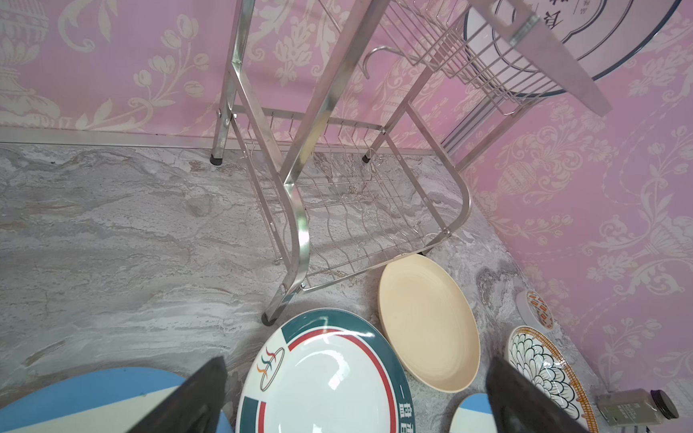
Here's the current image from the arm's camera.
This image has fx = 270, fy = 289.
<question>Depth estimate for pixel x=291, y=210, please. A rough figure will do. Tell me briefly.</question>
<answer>Pixel x=291, y=210 sits 232 mm from the camera.</answer>
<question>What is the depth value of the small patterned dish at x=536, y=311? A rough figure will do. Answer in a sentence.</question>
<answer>The small patterned dish at x=536, y=311 is at a depth of 616 mm.</answer>
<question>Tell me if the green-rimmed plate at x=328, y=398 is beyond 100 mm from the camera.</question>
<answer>Yes.</answer>
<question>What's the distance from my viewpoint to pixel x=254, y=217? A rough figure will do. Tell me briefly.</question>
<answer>The camera sees pixel x=254, y=217 at a depth of 385 mm.</answer>
